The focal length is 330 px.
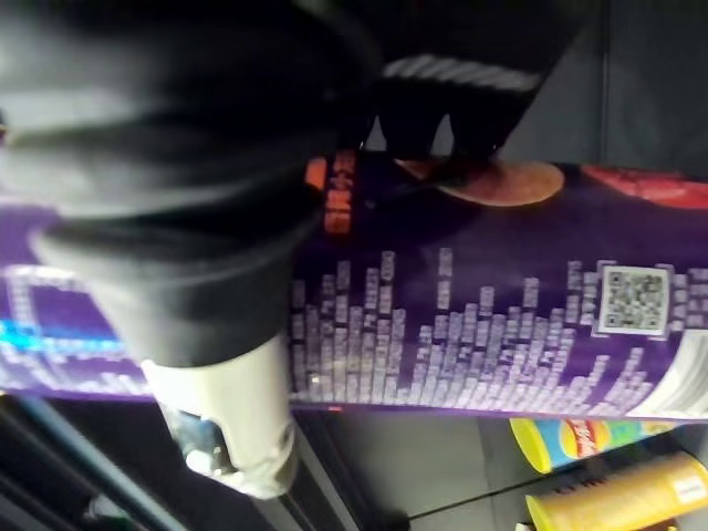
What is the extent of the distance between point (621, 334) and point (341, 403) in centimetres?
6.7

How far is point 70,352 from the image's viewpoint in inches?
3.02

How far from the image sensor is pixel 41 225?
0.228 ft

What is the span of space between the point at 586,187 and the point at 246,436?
0.321 feet

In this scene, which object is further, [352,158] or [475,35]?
[352,158]

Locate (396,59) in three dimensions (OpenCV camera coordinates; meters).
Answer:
(0.010, -0.043, 0.065)

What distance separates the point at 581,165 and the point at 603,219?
0.02m

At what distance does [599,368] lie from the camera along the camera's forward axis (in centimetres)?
8.0

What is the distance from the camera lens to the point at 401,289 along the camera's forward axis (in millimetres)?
74

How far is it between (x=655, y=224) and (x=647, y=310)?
2.1 centimetres

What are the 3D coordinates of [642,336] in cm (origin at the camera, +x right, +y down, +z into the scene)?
(6.8, 1.3, 7.6)

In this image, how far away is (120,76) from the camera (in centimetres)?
3.7

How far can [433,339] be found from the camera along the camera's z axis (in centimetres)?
7.7

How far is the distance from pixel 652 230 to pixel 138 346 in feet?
0.36

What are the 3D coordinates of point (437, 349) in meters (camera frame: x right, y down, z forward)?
(0.022, 0.016, 0.078)

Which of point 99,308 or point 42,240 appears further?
point 99,308

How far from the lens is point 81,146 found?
0.135ft

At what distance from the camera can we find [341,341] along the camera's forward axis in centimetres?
7.7

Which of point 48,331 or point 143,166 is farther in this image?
point 48,331

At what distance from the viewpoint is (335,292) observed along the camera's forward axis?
74mm

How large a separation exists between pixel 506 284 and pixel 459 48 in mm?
48
